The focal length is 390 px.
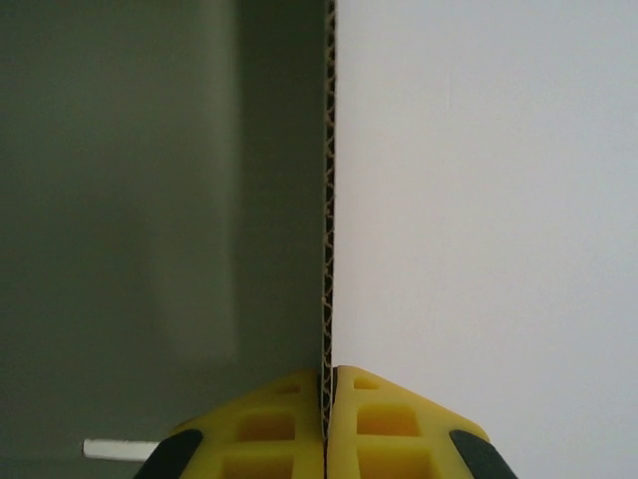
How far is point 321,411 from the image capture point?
0.230 feet

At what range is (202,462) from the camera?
0.06m

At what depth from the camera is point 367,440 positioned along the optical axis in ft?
0.20

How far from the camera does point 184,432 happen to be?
6.3cm

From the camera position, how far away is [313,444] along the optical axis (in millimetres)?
60

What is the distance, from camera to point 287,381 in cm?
8.2

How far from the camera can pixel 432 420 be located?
0.07m

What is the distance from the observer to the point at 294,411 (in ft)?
0.23
